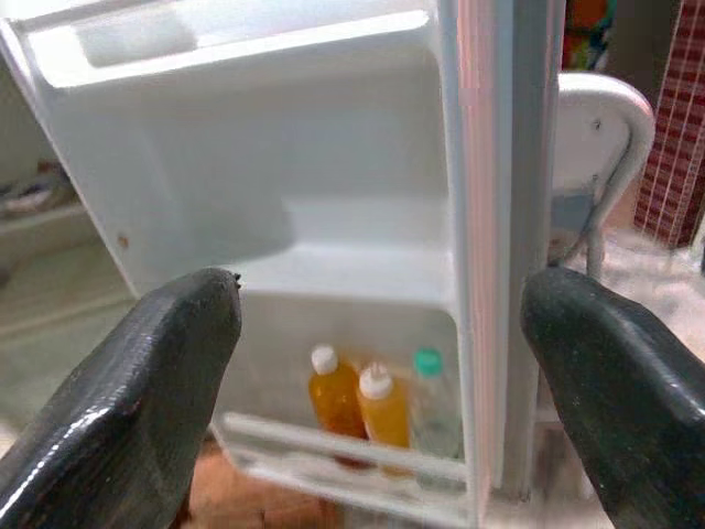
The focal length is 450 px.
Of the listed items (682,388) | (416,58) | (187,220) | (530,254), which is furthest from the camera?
(187,220)

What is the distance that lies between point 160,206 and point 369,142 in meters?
0.245

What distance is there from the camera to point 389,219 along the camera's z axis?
0.422m

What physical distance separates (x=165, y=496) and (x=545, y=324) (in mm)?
74

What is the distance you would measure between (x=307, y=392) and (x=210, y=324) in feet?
1.741

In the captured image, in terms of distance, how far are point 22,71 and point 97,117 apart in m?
0.061

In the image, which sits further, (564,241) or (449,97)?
(564,241)

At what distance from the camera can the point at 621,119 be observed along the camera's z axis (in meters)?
0.492

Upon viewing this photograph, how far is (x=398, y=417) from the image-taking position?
54.5 centimetres

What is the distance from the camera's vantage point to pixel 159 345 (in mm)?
65

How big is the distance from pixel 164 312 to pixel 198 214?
1.501 feet

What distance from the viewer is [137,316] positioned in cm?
7.1

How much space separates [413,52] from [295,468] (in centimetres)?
55.3

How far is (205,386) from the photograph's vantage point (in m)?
0.082

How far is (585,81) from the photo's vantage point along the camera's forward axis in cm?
45.9

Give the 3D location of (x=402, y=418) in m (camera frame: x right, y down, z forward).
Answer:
(0.055, 0.185, 0.546)

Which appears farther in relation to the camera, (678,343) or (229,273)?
(229,273)

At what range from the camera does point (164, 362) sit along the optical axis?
0.065 metres

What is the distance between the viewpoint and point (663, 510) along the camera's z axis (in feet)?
0.202

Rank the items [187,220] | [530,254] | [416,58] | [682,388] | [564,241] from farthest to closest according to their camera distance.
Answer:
1. [564,241]
2. [187,220]
3. [530,254]
4. [416,58]
5. [682,388]

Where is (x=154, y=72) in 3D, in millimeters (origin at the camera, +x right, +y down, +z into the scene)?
(-154, -147, 337)

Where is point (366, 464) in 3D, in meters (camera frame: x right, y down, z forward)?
(0.011, 0.259, 0.586)

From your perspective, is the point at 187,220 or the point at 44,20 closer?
the point at 44,20
